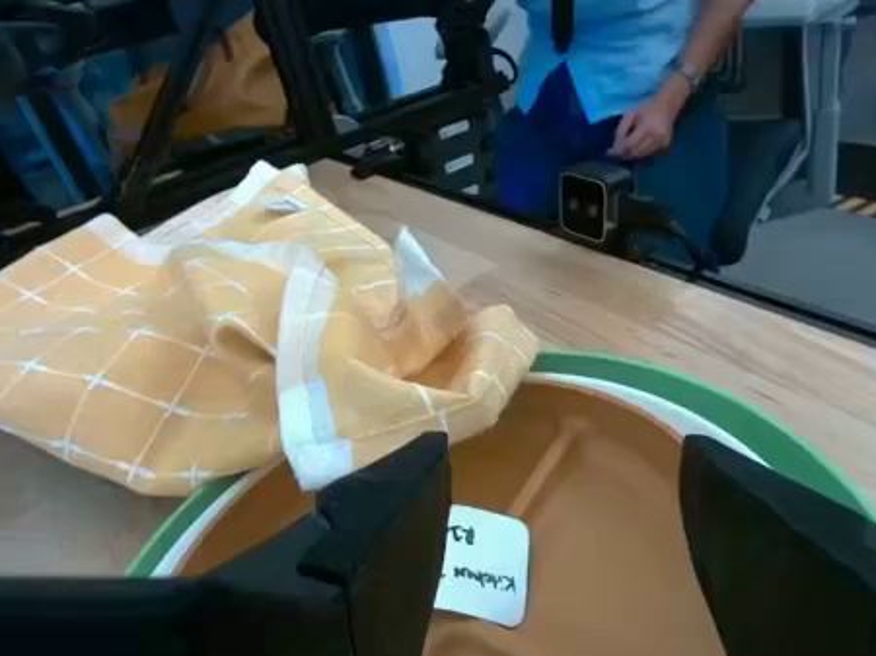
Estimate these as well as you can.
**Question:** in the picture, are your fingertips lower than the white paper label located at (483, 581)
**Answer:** No

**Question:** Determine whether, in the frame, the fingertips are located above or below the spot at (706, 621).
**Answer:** Above

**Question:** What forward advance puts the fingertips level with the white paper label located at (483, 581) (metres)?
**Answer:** Approx. 0.077 metres

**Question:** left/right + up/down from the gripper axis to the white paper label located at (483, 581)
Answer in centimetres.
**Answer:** Left by 1.2 centimetres, down by 8.8 centimetres

